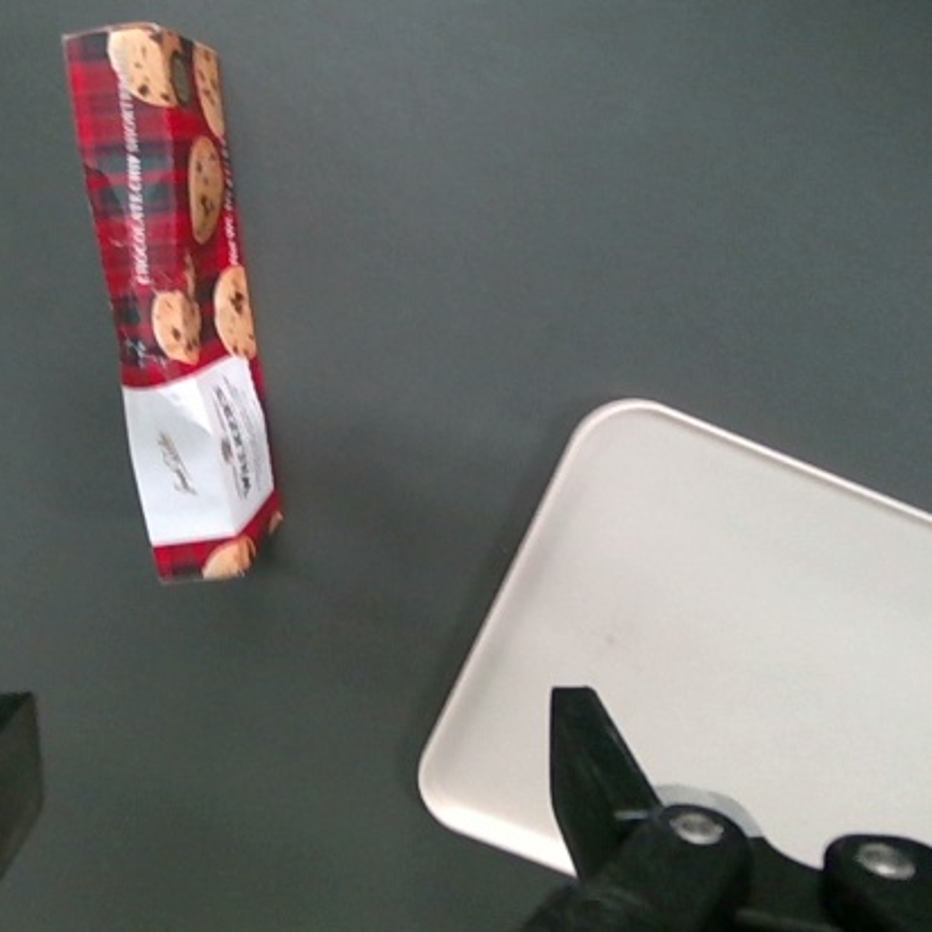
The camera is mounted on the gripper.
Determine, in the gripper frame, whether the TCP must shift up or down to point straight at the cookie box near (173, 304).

up

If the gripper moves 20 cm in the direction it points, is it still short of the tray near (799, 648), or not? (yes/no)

yes

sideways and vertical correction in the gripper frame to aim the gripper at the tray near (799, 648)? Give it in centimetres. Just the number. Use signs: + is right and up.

[+25.7, -12.7]

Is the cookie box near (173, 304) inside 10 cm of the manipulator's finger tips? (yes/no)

no

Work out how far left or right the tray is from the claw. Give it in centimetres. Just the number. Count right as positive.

+25.7

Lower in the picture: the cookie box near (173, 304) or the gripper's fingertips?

the gripper's fingertips

